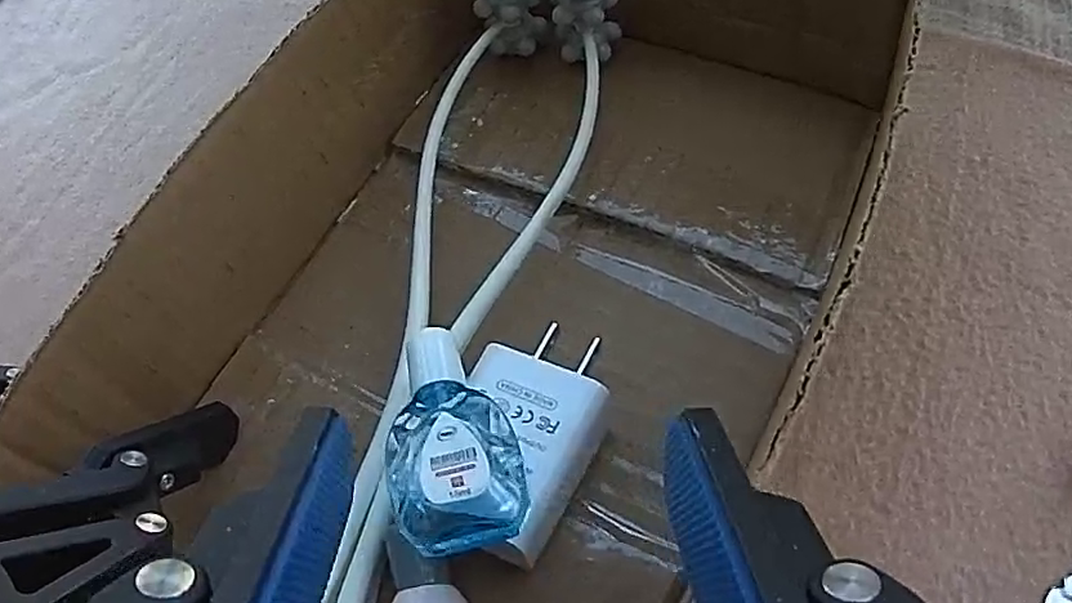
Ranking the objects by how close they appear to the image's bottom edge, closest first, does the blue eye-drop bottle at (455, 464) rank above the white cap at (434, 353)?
Yes

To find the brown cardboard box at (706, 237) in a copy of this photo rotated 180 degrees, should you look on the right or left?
Left

